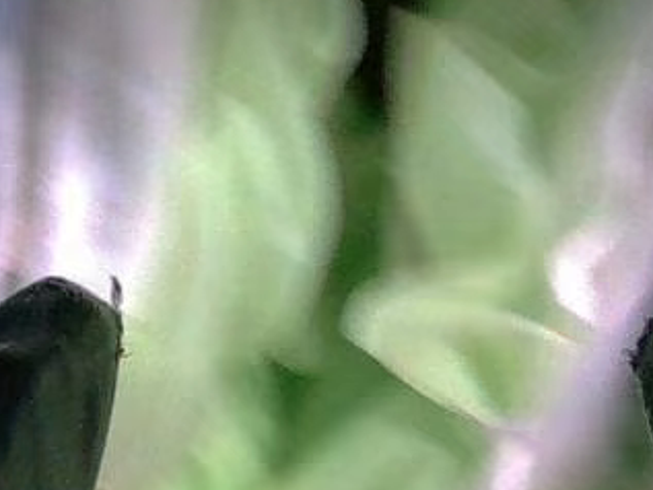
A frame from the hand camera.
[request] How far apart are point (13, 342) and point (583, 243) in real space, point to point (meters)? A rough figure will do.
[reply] About 0.14 meters apart.
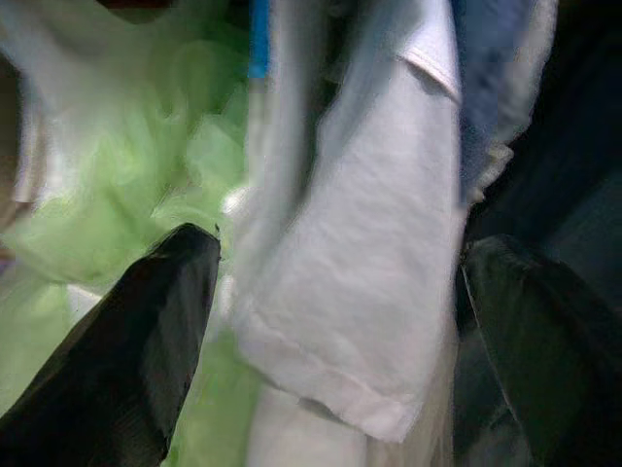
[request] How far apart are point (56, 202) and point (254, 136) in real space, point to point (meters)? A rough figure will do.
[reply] About 0.13 meters apart.
